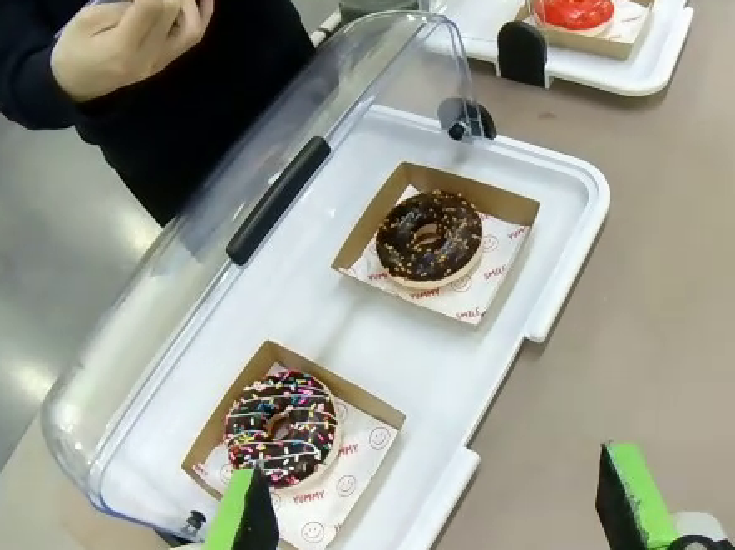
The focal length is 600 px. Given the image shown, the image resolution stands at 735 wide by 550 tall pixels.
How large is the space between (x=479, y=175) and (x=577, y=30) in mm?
237

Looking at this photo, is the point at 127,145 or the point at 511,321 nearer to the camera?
the point at 511,321

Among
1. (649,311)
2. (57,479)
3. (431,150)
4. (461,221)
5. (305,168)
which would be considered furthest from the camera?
(57,479)

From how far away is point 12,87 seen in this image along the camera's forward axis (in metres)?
0.438

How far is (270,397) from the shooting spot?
1.503ft

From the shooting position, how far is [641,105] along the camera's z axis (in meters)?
0.566

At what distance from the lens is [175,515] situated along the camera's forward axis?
1.470 feet

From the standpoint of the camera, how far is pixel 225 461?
18.61 inches

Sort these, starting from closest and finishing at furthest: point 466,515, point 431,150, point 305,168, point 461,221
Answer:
point 305,168
point 466,515
point 461,221
point 431,150

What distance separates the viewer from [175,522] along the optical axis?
0.437m

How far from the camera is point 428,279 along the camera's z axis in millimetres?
489

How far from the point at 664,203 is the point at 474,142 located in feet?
0.618

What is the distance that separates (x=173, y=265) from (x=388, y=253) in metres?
0.195

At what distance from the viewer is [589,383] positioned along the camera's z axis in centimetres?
44.0

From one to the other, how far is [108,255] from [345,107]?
1.842m

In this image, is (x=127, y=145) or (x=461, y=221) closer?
(x=461, y=221)

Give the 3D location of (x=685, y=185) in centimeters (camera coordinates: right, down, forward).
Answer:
(29.6, -8.6, 50.4)

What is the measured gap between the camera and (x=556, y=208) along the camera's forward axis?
51.0cm

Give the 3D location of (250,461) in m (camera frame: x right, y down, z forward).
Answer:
(-0.091, 0.141, 0.441)

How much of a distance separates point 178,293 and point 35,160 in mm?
2598

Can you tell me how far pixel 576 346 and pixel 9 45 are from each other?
55.1 centimetres

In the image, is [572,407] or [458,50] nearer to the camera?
[572,407]

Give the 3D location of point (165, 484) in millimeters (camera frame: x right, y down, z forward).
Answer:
(-174, 176, 472)
